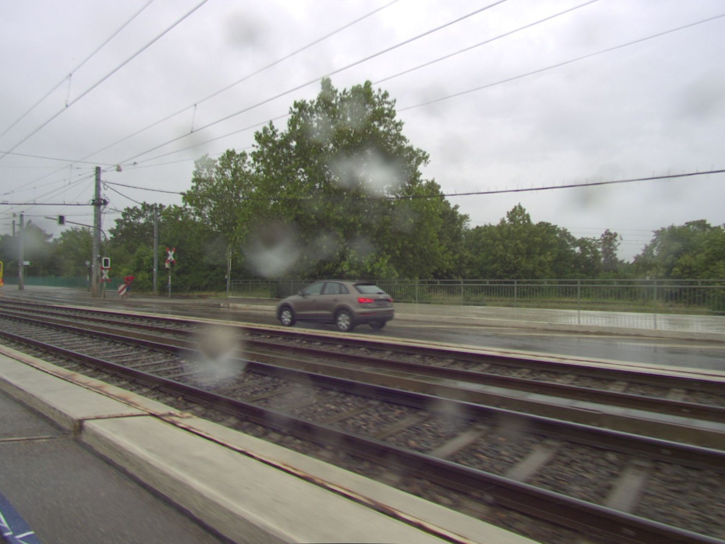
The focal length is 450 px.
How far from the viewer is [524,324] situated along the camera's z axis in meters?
15.4

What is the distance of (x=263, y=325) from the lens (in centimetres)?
1320

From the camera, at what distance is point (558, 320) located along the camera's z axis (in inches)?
595

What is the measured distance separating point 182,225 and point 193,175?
5.26 m

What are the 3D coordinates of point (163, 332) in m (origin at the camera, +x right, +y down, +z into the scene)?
(-5.37, 1.58, 11.99)

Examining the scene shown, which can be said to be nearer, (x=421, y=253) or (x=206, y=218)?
(x=421, y=253)

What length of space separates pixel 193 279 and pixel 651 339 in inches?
1603

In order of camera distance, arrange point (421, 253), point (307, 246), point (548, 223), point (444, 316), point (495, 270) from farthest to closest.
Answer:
1. point (548, 223)
2. point (495, 270)
3. point (421, 253)
4. point (307, 246)
5. point (444, 316)

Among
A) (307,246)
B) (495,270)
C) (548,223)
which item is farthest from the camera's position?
(548,223)

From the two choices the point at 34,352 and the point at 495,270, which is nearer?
the point at 34,352

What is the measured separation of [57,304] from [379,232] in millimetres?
18768

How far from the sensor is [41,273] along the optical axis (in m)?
72.5

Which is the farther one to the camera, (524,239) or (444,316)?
(524,239)

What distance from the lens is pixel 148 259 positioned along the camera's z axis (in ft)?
151

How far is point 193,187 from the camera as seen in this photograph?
44.3 metres

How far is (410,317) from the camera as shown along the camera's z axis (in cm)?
1277

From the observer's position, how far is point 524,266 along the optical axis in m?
45.4

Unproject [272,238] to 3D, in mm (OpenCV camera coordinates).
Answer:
(-5542, -2007, 27639)

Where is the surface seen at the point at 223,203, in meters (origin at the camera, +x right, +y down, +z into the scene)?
(-14.08, -6.73, 45.26)

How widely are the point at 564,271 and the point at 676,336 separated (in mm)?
59440

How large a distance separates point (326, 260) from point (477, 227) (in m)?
49.6

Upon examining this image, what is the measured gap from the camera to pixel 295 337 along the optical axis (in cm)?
1092

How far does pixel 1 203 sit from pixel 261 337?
3525 cm
